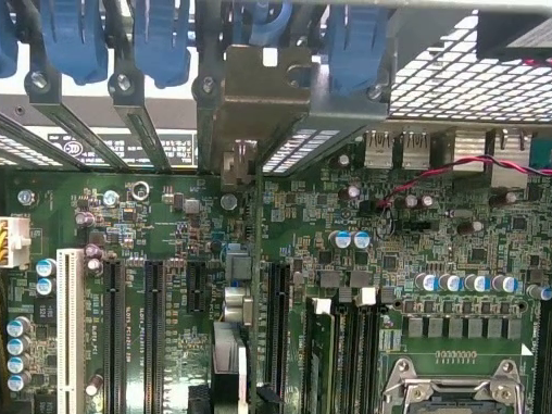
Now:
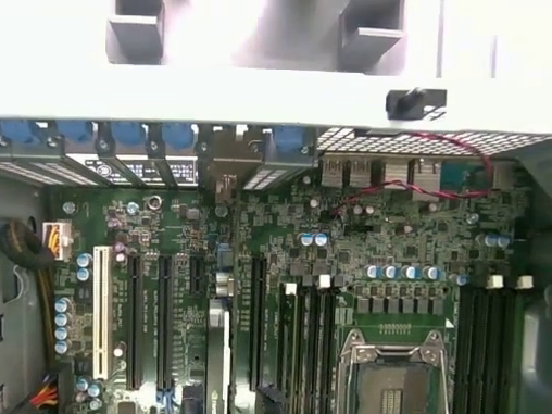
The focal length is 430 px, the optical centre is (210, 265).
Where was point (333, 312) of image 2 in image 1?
[376, 336]
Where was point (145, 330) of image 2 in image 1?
[128, 360]
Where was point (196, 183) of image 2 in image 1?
[195, 164]
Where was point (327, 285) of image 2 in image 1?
[372, 301]
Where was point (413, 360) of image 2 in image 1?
[480, 398]
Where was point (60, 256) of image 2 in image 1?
[10, 263]
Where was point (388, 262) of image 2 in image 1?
[448, 270]
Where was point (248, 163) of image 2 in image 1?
[282, 109]
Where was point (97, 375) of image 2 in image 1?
out of view
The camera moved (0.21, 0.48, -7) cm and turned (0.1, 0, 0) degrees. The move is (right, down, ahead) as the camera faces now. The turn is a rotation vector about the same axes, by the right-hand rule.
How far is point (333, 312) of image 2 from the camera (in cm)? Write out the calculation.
Same point in image 1: (376, 336)
Lens distortion: small
With the camera's turn undone = (376, 336) rotated by (-0.1, 0, 0) degrees = (376, 337)
Parallax in x = 376 − 333 = 43 px
Pixels from centre = 376 − 210 = 166 px
Depth = (focal length × move right − pixels from centre × move ahead) ÷ parallax = (430 × 0.21 − 166 × (-7)) ÷ 43 = (90.3 − (-1162)) ÷ 43 = 1252.3 ÷ 43 = 29.1 cm
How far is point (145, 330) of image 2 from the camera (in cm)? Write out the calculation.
Same point in image 1: (128, 360)
Lens distortion: small
With the camera's turn undone = (128, 360) rotated by (-0.1, 0, 0) degrees = (128, 361)
Parallax in y = 361 − 330 = 31 px
Pixels from centre = 361 − 265 = 96 px
Depth = (focal length × move down − pixels from centre × move ahead) ÷ parallax = (430 × 0.48 − 96 × (-7)) ÷ 31 = (206.4 − (-672)) ÷ 31 = 878.4 ÷ 31 = 28.3 cm
